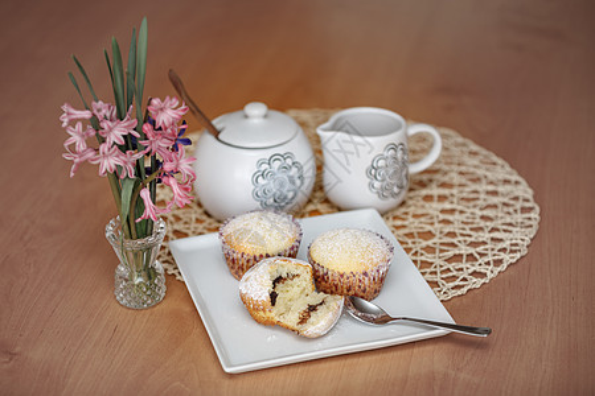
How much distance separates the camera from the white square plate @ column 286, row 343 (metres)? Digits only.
0.810
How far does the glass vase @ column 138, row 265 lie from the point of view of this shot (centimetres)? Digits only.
85.4
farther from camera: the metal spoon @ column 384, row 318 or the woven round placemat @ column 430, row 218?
woven round placemat
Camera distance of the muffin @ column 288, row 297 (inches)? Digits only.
32.7
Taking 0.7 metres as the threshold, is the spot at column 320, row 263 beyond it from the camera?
Yes
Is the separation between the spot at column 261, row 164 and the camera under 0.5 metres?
No
